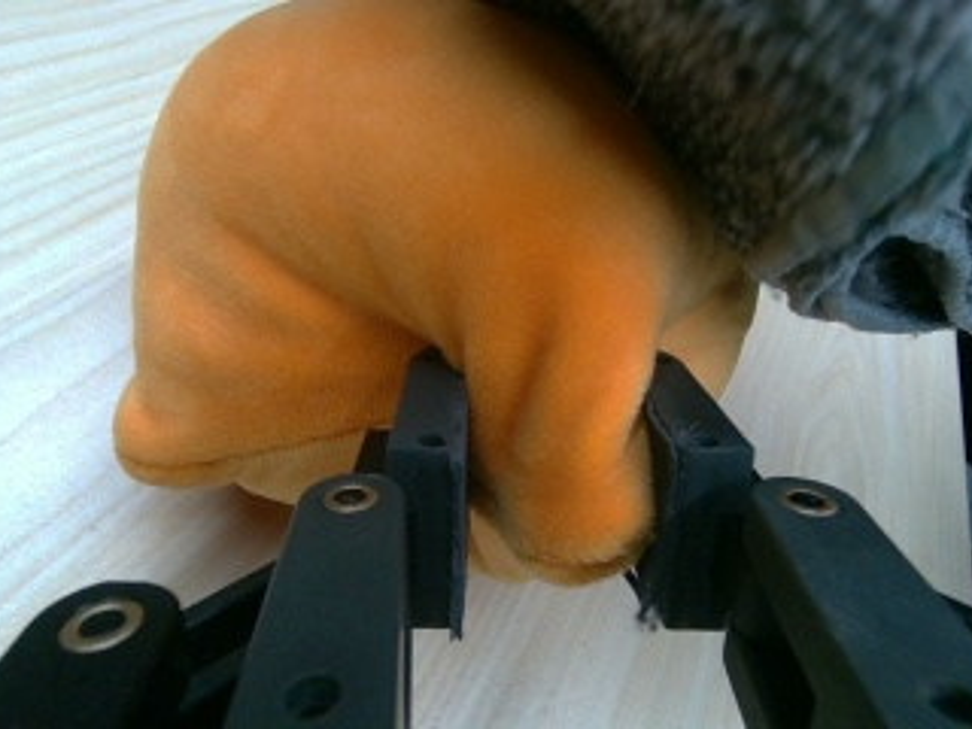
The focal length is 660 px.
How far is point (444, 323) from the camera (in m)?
0.085
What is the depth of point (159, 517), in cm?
14.3
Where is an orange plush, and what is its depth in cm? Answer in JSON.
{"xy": [414, 192], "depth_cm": 7.8}
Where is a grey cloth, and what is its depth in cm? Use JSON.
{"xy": [864, 123], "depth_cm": 7.0}
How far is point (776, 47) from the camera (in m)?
0.072
